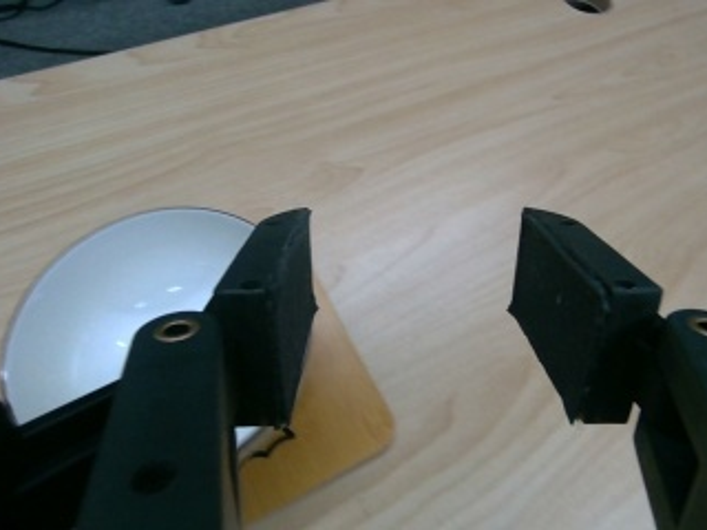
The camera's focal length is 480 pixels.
Query: Range to the coaster near 345,416 in centimeters?
Result: About 24.0 centimeters.
Query: nearer the camera? point 25,151 or point 233,47
Result: Point 25,151.
Query: Please compute the straight-line distance between the coaster near 345,416 and point 47,45. [centimeters]
Result: About 143.2 centimeters.
Query: Need to know if point 471,416 is further from the camera than point 29,195. Return a boolean.
Result: False
